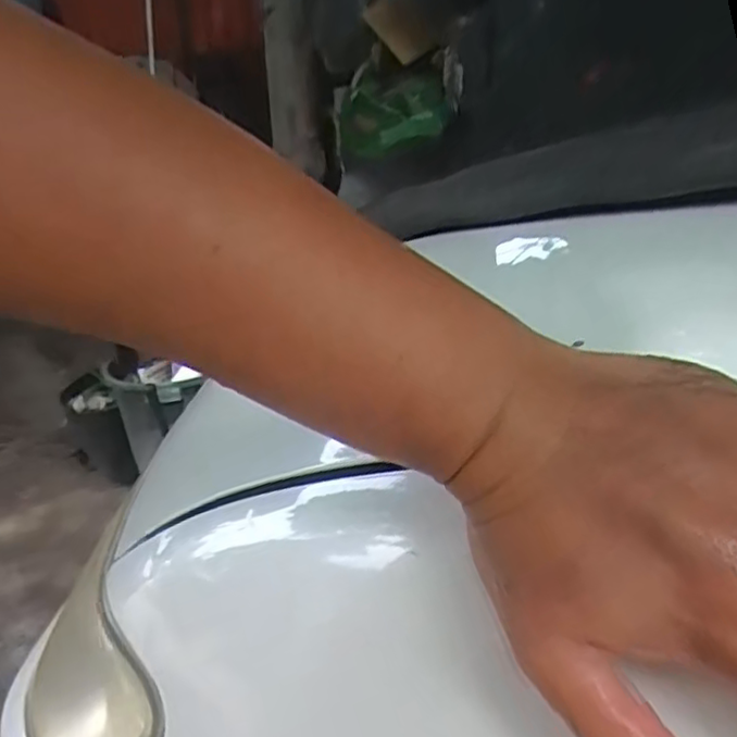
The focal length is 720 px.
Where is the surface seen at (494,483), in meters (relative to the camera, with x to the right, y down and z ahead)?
(0.038, 0.034, 0.215)

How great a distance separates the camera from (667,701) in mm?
212

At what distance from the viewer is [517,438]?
0.213m

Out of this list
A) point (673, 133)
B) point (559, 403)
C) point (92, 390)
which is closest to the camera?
point (559, 403)

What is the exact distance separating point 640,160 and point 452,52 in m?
0.891

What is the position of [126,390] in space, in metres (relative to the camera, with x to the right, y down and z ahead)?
(-0.779, 0.072, 2.313)

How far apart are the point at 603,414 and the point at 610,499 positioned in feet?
0.087

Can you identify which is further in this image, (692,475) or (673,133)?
(673,133)

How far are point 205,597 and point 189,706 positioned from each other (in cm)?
8.0

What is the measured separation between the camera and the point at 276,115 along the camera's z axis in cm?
217.1

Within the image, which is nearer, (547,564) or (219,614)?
(547,564)

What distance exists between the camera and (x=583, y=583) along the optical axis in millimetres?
200

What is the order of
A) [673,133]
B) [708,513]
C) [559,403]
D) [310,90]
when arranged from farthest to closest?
[310,90]
[673,133]
[559,403]
[708,513]

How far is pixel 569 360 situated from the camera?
0.744 feet

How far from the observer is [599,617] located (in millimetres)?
196

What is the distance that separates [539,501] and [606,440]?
0.087 ft

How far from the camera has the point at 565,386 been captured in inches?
8.69

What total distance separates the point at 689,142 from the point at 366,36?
1.217 m

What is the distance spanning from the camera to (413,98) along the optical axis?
5.758 feet

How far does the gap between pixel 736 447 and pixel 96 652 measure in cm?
48.6

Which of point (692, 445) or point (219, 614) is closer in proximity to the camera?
point (692, 445)

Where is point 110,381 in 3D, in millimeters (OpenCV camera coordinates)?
(-864, 42, 2403)

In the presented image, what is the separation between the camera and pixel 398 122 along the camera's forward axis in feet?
5.838
